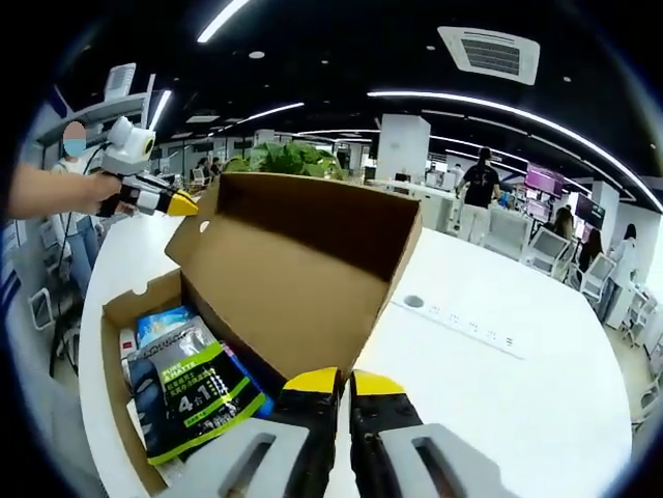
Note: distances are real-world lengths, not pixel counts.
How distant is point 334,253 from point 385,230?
4.9 cm

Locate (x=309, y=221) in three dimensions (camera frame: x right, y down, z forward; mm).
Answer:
(-32, -44, 210)

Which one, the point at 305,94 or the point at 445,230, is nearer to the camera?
the point at 445,230

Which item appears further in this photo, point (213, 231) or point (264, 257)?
point (213, 231)

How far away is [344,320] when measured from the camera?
163mm

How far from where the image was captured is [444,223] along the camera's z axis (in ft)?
10.000

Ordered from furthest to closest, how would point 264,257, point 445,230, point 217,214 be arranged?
point 445,230, point 217,214, point 264,257

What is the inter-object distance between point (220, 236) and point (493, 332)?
1.595ft

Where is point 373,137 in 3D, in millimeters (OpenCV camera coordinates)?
(860, -3483, 5131)

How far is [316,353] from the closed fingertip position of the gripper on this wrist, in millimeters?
45

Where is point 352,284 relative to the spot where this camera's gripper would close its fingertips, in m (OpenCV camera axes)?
(-0.002, -0.041, 0.046)

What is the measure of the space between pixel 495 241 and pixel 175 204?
222.7 centimetres

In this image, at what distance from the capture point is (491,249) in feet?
5.500

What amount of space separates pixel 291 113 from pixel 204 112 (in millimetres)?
2363

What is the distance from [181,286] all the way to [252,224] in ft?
0.537

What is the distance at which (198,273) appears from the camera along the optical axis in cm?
24.7

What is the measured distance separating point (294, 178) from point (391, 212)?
0.101m

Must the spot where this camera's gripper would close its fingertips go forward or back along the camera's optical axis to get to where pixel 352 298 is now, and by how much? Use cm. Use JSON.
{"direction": "forward", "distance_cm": 4.0}

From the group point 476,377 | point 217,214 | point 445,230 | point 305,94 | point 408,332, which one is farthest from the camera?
point 305,94

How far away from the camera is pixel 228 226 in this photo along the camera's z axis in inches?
10.35

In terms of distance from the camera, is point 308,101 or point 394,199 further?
point 308,101

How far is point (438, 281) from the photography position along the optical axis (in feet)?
1.609

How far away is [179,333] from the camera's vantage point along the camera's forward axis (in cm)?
19.2

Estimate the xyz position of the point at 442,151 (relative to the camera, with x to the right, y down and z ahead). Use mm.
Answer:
(2995, -3390, 5339)

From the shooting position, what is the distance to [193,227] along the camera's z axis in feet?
0.878

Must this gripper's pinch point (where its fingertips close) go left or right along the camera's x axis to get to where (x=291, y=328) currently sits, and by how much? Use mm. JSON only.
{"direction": "left", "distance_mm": 53}

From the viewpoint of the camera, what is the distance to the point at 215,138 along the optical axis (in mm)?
4797
